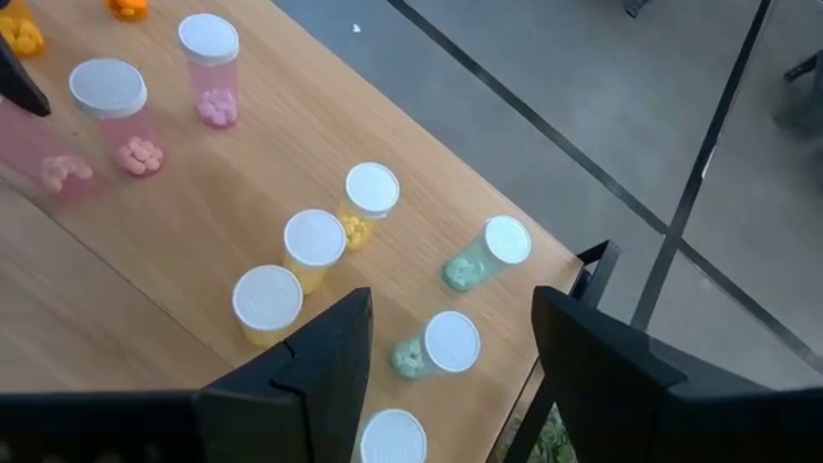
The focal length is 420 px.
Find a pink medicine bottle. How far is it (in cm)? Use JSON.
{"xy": [207, 32], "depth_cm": 20.0}
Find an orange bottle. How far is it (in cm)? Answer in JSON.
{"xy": [18, 36], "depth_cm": 22.1}
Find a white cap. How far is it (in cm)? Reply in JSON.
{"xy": [107, 84], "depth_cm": 17.5}
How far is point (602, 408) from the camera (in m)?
0.074
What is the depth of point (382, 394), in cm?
22.3
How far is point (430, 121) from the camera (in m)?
1.634
